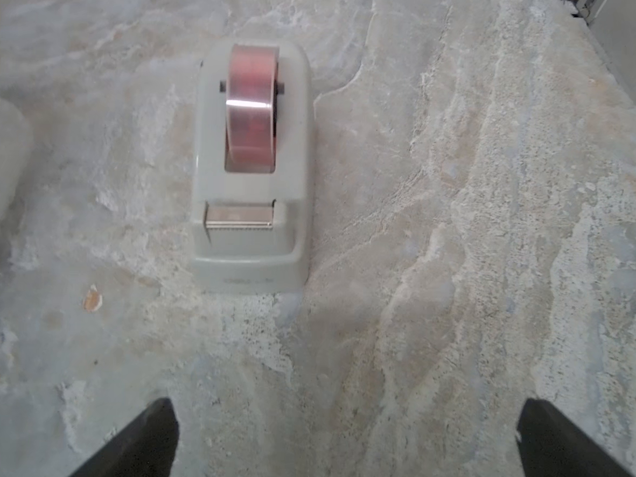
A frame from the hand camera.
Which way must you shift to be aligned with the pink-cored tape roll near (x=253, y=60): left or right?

Left.

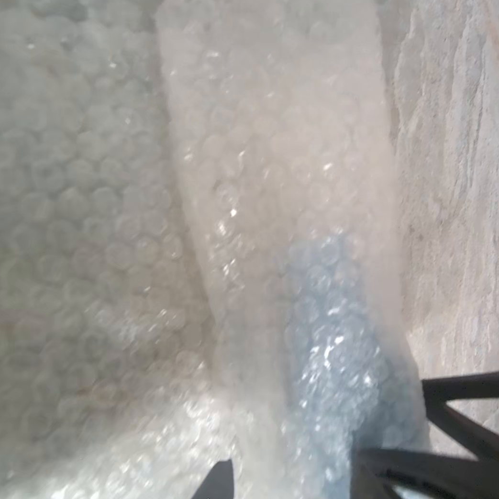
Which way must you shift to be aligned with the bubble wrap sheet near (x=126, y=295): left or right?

Left.

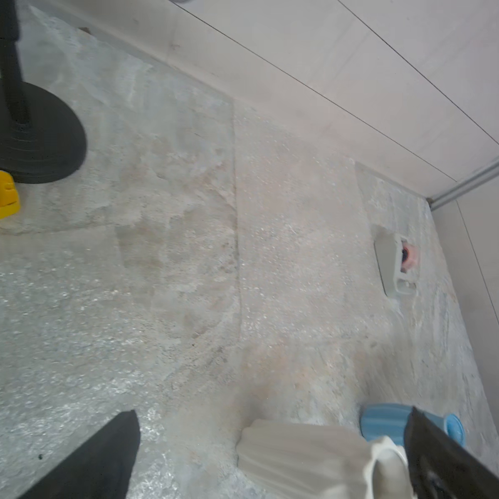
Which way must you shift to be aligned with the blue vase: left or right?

Right.

